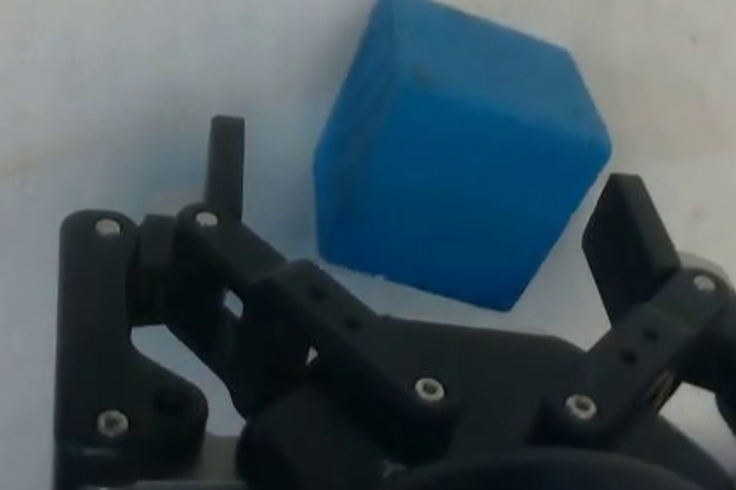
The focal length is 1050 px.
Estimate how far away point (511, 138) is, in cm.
21.9
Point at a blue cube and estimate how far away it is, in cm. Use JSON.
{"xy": [462, 145], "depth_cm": 22.0}
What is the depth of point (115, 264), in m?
0.171
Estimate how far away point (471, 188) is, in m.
0.226
